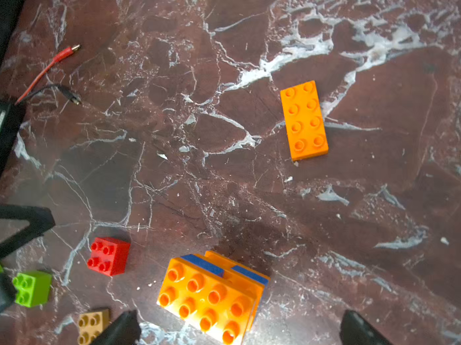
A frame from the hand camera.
If you index the photo as a matrix with rows counted from the top, does the lime square brick @ column 32, row 283 sit in a later row than the orange brick @ column 299, row 98?
1. no 2. yes
2

If the robot exchanged the positions of the lime square brick @ column 32, row 283 and the orange brick @ column 299, row 98, would the lime square brick @ column 32, row 283 appear on the right or left of the orange brick @ column 299, row 98?
1. right 2. left
1

Viewed from the camera, which direction does the lime square brick @ column 32, row 283 move if it trades places with the orange brick @ column 299, row 98: right or left?
1. left 2. right
2

